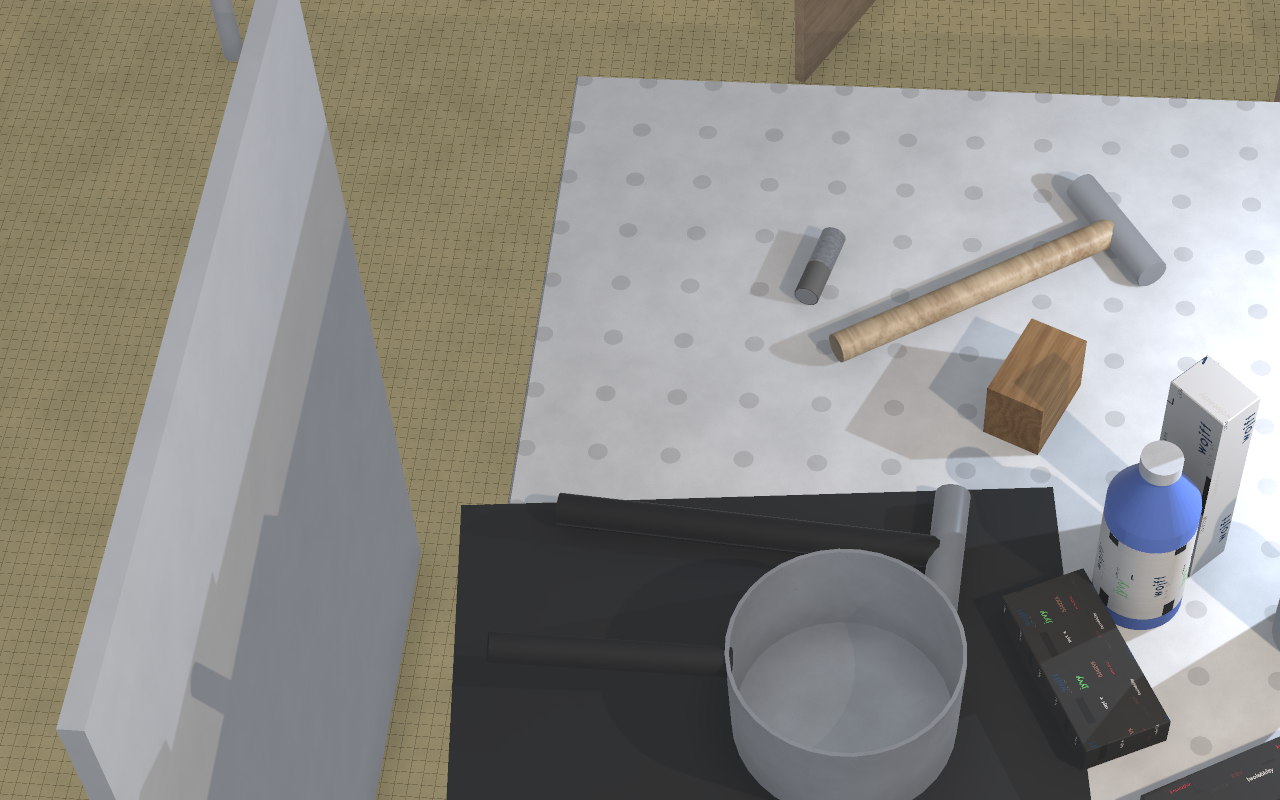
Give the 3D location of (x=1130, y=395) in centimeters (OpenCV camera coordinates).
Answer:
(39.1, -0.4, 200.4)

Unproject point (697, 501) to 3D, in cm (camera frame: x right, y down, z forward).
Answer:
(4.5, 7.9, 196.2)

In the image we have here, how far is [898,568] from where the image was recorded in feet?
5.938

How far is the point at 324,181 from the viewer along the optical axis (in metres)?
2.353

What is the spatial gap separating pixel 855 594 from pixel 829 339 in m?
0.266

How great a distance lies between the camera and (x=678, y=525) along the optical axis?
1923 mm

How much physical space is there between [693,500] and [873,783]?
1.016 ft

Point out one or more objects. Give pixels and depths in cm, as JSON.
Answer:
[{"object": "battery", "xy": [820, 266], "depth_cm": 207.4}, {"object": "pot", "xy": [814, 675], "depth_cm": 185.8}]

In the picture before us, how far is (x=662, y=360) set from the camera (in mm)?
2050

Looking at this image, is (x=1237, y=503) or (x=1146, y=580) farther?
(x=1237, y=503)

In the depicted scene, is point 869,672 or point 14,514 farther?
point 14,514

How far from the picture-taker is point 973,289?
2047mm

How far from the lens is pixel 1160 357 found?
2025 millimetres

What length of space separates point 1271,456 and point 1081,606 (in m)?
0.227

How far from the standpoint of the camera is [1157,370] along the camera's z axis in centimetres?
201.7

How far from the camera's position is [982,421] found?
6.548 ft

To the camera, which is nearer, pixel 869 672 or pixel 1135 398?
pixel 869 672

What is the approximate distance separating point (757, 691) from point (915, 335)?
14.20 inches
